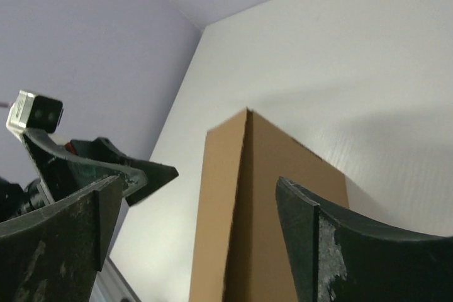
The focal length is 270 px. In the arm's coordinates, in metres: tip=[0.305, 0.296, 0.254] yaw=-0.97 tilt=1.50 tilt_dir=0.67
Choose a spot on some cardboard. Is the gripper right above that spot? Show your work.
Cardboard: pixel (253, 154)
Where the gripper would land: (365, 259)
Gap right in the image ≈ -0.004 m
Gap up in the image ≈ 0.050 m
Image right, in the arm's axes = (cos(yaw), sin(yaw)) = (cos(-0.97), sin(-0.97)) = (0.565, -0.825)
Image up, in the arm's axes = (-sin(yaw), cos(yaw)) = (0.825, 0.565)
Move = gap right × image right + gap up × image up = -0.004 × (0.565, -0.825) + 0.050 × (0.825, 0.565) = (0.039, 0.032) m
New position = tip + move = (0.305, 0.296) + (0.039, 0.032) = (0.344, 0.328) m
Length of the move = √(0.039² + 0.032²) = 0.050 m
Lined up (within 0.02 m)? 0.050 ≥ 0.02, so no
